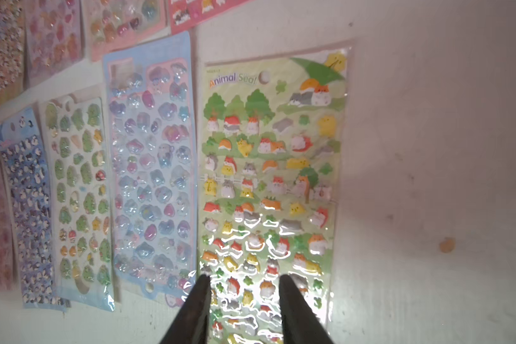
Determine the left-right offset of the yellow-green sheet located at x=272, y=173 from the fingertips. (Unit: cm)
1.8 centimetres to the right.
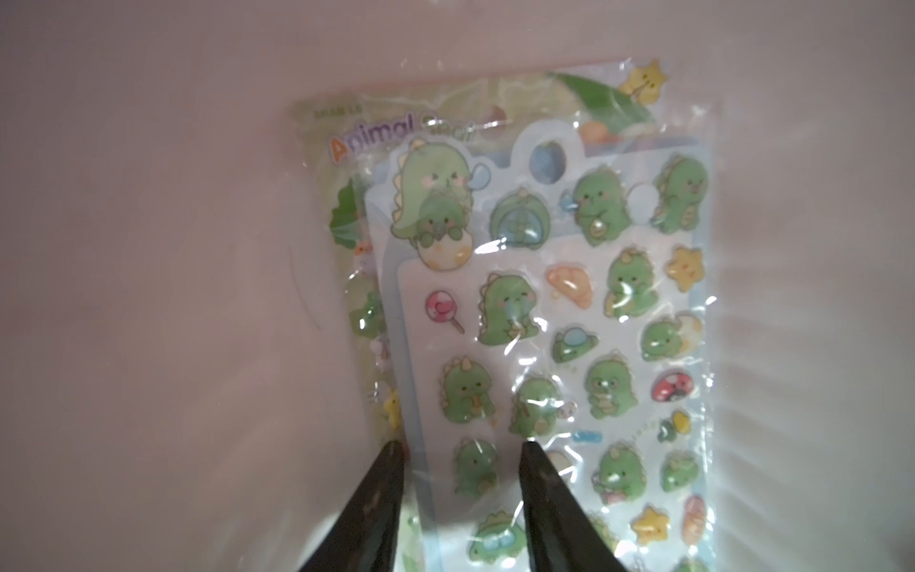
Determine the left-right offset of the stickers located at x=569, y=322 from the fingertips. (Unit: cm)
3.4 centimetres to the right.
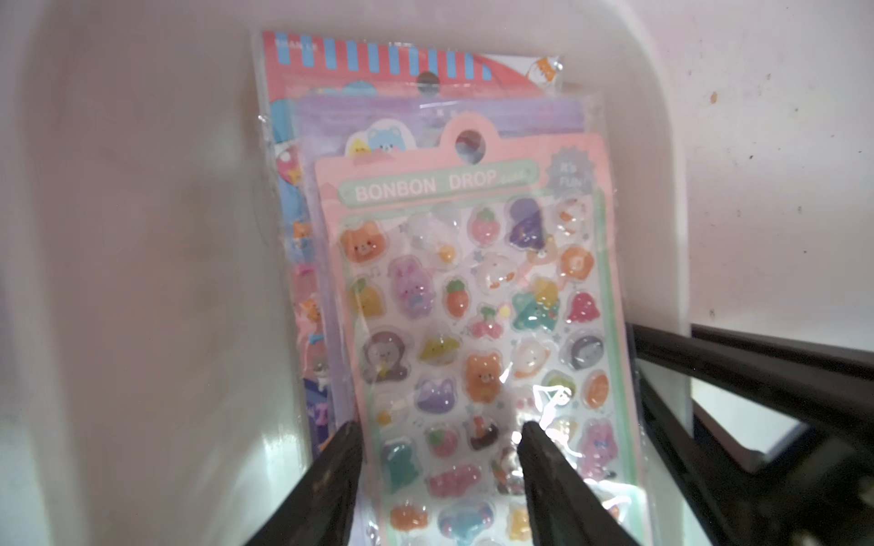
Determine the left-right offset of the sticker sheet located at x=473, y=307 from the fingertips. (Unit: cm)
1.2 centimetres to the right.
